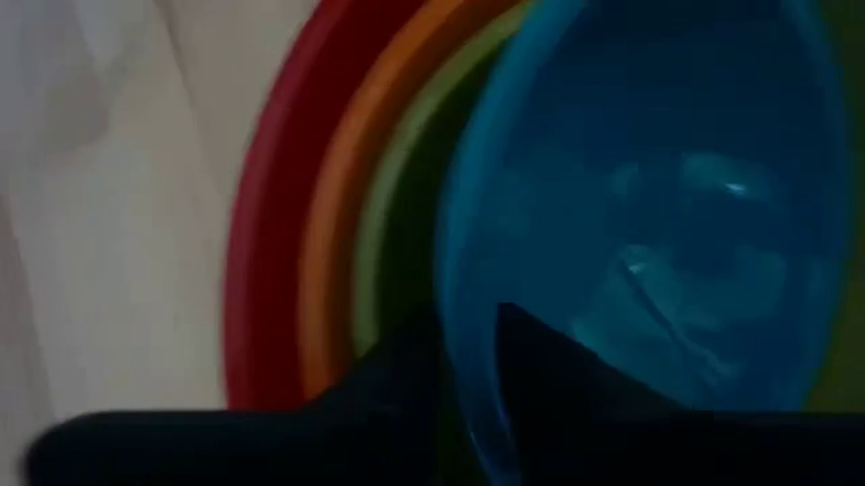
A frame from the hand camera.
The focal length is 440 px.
The orange bowl at column 343, row 203 lies ahead of the gripper tips, along the gripper axis, by 11 mm.
For the jaws to point directly at the orange bowl at column 343, row 203, the camera frame direction is up.
Lining my fingers up with the orange bowl at column 343, row 203 takes a sideways move of 33 mm to the left.
